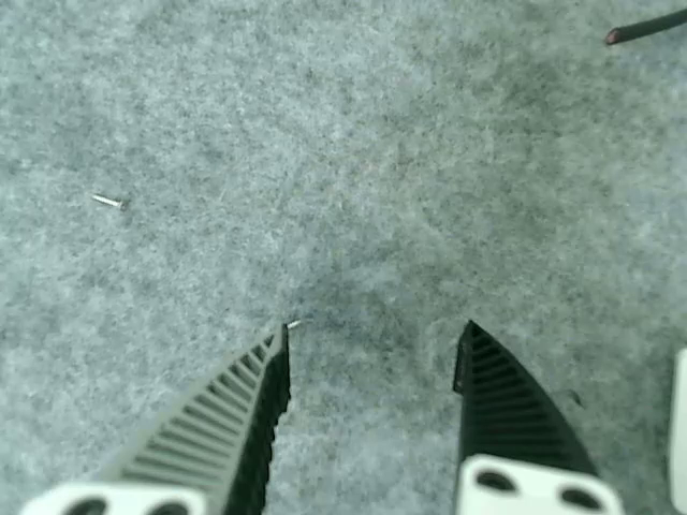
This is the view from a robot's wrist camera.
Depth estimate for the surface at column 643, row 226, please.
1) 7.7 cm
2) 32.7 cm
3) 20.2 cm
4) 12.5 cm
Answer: 4
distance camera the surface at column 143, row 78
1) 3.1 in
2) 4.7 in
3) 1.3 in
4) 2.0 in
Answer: 2
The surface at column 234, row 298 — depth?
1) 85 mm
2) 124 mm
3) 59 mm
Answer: 2
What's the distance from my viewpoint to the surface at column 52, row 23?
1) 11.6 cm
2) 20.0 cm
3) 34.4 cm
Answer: 1
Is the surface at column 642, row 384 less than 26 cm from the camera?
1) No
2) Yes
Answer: 2
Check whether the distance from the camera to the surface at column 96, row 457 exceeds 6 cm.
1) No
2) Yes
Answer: 2
